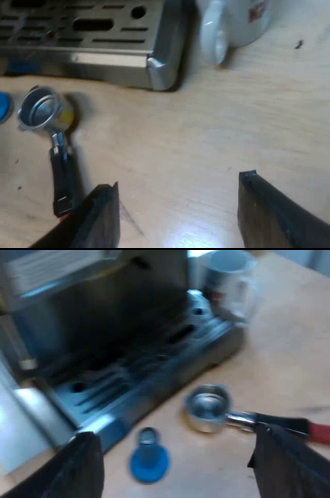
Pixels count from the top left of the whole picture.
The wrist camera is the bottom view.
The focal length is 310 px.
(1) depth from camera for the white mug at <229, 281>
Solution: 51.2cm
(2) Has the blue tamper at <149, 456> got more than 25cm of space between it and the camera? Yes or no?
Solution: Yes
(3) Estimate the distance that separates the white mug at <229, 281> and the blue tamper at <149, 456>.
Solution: 32.0cm
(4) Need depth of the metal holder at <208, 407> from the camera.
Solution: 42.5cm
